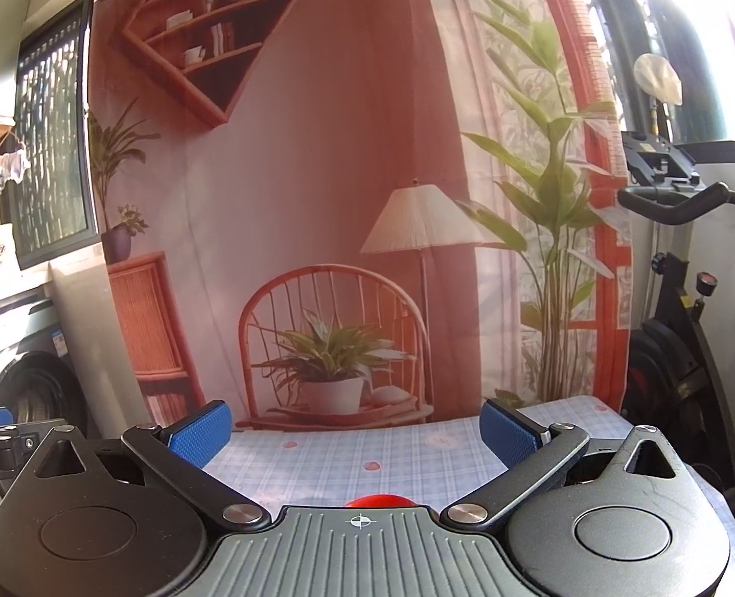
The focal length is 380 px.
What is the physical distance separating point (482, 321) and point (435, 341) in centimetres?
11.1

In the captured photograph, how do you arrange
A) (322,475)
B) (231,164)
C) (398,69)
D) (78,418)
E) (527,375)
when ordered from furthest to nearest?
(78,418) → (527,375) → (231,164) → (398,69) → (322,475)

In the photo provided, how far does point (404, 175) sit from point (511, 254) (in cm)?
27.1

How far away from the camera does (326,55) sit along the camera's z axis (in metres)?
0.663

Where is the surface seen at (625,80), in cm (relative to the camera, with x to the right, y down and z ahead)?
(92.0, -78.3, 95.8)

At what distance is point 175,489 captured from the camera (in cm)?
6.0

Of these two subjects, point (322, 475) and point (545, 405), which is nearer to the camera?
point (322, 475)

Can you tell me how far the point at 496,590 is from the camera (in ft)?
0.124

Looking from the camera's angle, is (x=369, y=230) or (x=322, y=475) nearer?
(x=322, y=475)

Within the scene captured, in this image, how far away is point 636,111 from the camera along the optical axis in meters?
0.971

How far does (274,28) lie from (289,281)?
0.559m

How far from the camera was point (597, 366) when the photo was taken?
783mm

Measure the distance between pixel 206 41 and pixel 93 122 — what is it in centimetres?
36.5

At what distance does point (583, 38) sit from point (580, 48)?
34 mm

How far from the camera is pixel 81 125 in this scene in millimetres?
1160

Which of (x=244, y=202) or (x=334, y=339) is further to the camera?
(x=334, y=339)

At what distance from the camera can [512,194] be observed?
2.354ft

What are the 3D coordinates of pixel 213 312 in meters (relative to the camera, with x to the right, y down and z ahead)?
(-0.344, 0.029, 0.806)

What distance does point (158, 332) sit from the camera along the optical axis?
823 millimetres

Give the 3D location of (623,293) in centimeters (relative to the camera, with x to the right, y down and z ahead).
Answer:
(59.9, -1.6, 74.8)

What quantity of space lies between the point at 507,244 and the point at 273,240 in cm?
48.0

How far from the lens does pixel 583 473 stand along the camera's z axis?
7.5 cm

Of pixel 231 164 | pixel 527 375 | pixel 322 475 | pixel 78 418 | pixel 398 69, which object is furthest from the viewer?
pixel 78 418
